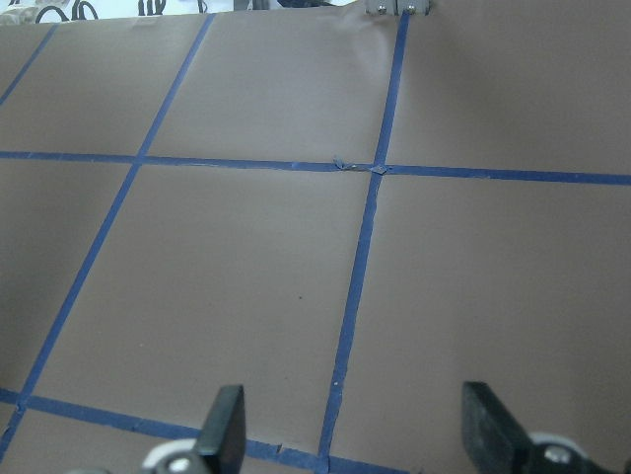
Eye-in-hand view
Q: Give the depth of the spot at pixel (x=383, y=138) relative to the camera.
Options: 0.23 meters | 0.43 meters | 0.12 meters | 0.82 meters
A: 0.43 meters
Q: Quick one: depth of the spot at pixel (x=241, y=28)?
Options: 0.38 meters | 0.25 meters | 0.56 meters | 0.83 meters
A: 0.56 meters
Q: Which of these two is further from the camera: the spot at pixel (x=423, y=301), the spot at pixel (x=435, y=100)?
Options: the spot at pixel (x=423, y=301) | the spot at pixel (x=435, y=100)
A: the spot at pixel (x=435, y=100)
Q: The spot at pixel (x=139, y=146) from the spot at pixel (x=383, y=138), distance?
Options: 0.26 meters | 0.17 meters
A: 0.26 meters
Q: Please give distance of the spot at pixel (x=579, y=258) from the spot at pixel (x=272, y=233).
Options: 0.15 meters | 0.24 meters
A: 0.24 meters
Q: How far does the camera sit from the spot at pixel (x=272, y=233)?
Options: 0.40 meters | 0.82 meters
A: 0.40 meters
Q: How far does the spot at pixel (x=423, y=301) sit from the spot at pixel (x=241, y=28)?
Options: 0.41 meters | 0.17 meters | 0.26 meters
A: 0.41 meters
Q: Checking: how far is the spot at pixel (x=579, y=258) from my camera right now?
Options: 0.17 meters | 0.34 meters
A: 0.34 meters
